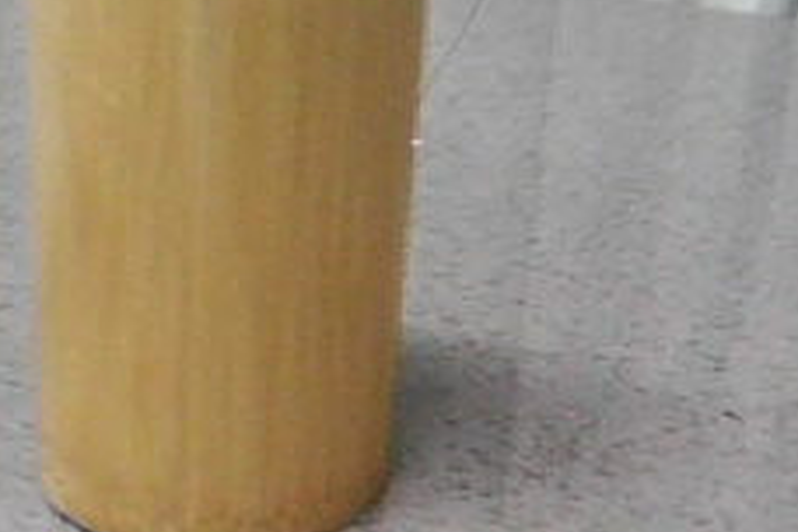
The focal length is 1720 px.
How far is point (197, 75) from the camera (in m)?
0.324
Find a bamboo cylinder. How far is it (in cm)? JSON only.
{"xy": [222, 15], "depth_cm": 31.9}
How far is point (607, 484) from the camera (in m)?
0.415
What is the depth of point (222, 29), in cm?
32.0
